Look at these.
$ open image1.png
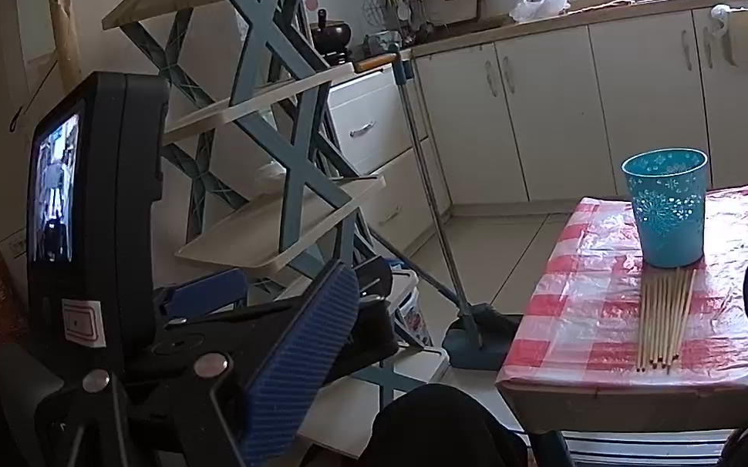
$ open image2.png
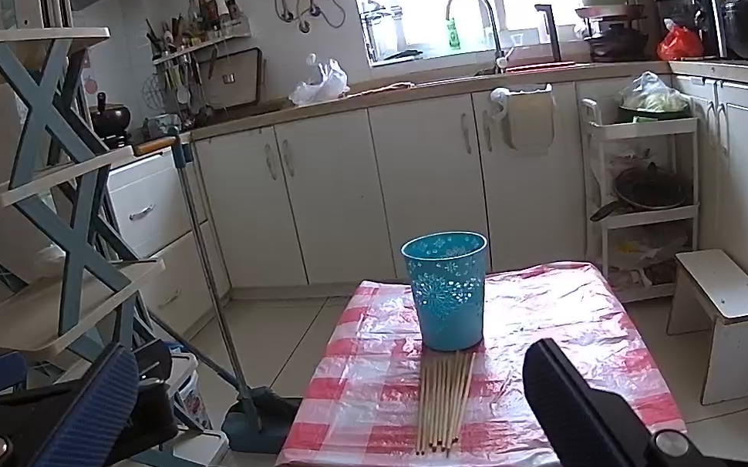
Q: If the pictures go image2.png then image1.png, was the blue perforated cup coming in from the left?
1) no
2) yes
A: 2) yes
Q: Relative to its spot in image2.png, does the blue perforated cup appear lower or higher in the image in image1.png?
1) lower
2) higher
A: 2) higher
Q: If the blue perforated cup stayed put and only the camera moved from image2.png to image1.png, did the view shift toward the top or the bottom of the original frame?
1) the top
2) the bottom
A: 2) the bottom
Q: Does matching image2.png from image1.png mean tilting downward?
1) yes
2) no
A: 2) no
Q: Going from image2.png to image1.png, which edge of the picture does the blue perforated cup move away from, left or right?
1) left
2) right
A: 1) left
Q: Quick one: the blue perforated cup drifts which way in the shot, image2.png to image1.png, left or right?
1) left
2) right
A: 2) right
